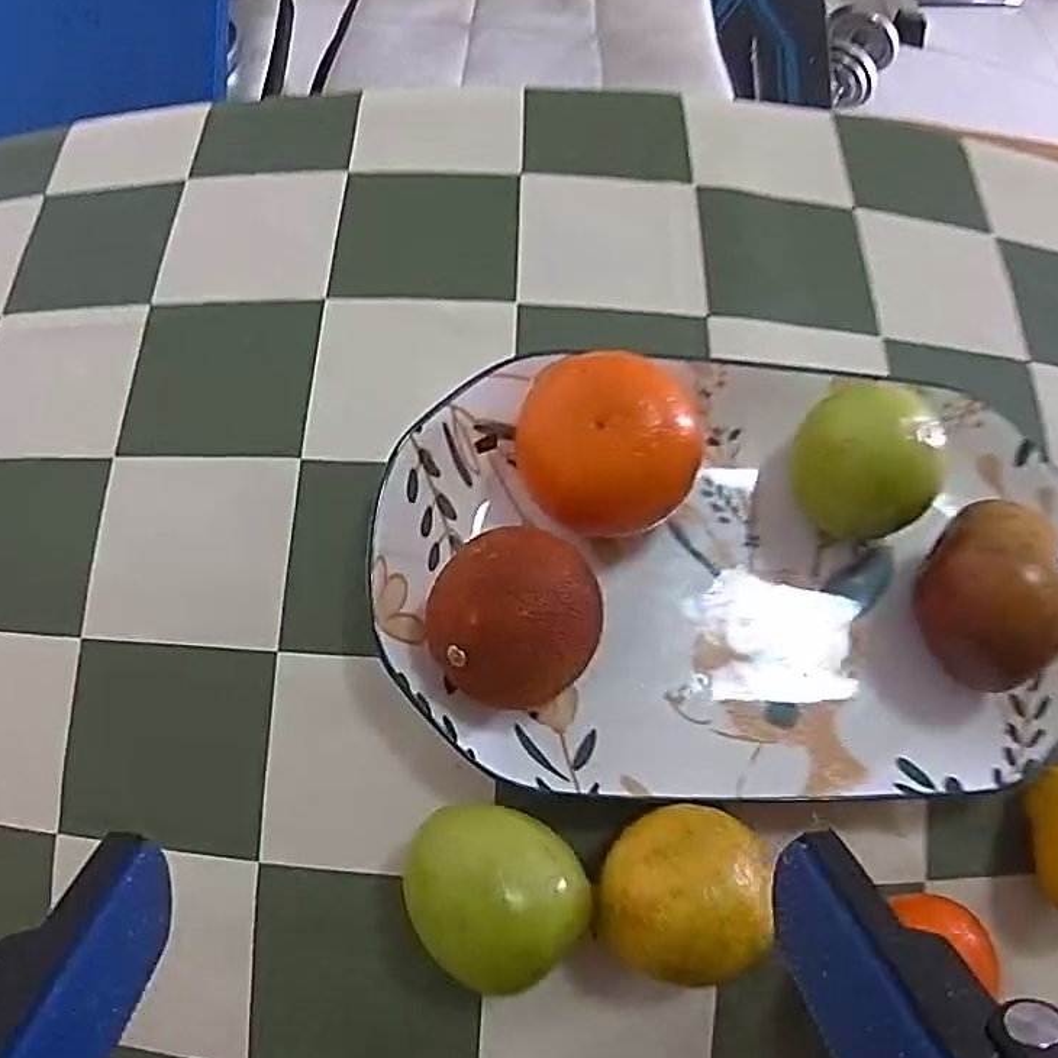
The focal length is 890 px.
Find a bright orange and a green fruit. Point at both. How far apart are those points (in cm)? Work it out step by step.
Bright orange: pixel (606, 432), depth ~ 26.9 cm
Green fruit: pixel (494, 890), depth ~ 24.2 cm
Offset across the image ~ 13.8 cm
Depth offset = 26.9 - 24.2 = 2.7 cm
Total distance = sqrt(offset across the image**2 + depth offset**2) = sqrt(13.8**2 + 2.7**2) = 14.1 cm
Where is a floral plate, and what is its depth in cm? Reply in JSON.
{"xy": [760, 661], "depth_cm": 29.6}
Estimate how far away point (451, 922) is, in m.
0.242
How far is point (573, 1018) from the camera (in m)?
0.271
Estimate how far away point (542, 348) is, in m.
0.341
